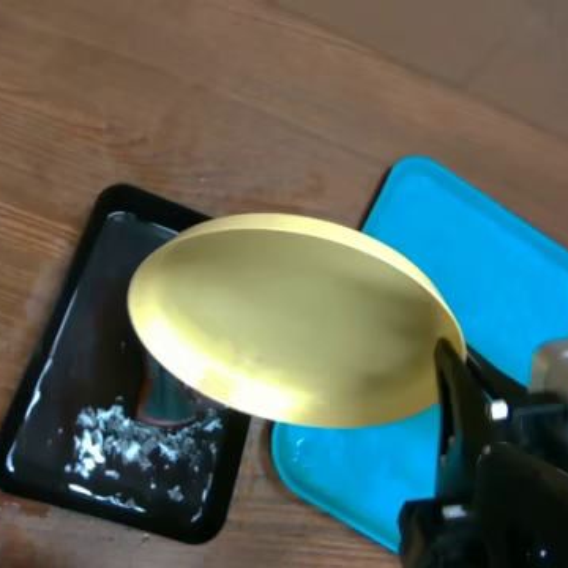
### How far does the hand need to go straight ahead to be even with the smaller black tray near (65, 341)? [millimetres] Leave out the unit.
304

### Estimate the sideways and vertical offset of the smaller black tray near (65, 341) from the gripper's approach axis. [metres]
0.142 left / 0.166 down

